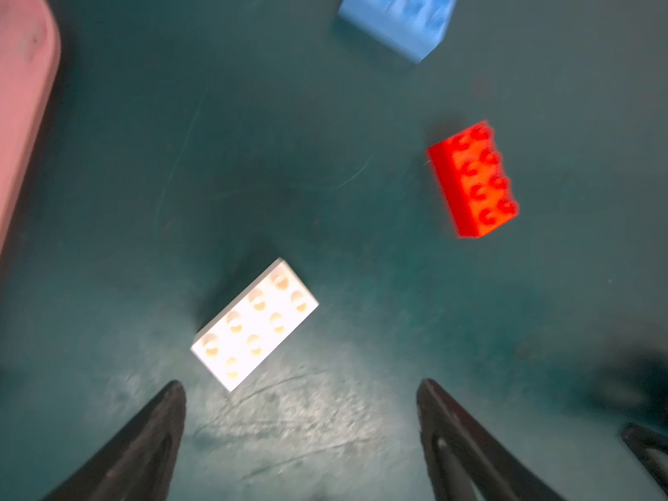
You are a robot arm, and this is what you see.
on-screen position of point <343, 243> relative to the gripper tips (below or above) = above
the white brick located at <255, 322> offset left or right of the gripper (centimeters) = left by 2.4
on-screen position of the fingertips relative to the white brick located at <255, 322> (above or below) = below
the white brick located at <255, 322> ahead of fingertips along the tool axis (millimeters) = 53
